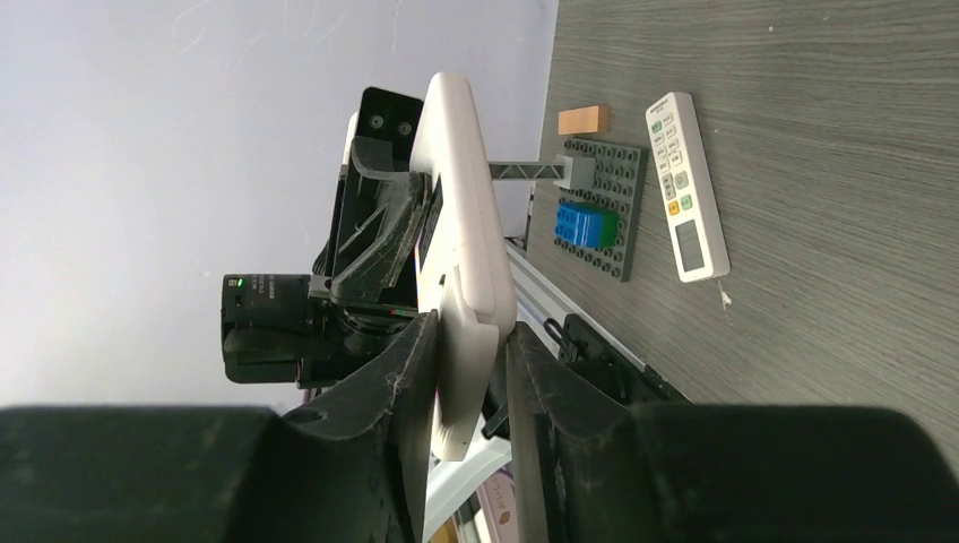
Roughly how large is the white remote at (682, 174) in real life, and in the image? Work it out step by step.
Physical size ≈ 14.8 cm
Endpoints: (665, 95), (706, 278)
Size in the image = √((706 - 665)² + (278 - 95)²) = 188 px
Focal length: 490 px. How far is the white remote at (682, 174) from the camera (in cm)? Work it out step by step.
Distance = focal length × physical size / size in the image = 490 × 14.8 / 188 = 38.6 cm
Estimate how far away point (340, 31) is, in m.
0.554
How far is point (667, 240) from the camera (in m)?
0.425
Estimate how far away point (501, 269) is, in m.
0.133
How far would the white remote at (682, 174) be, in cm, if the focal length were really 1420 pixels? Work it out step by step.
Distance = focal length × physical size / size in the image = 1420 × 14.8 / 188 = 111.8 cm
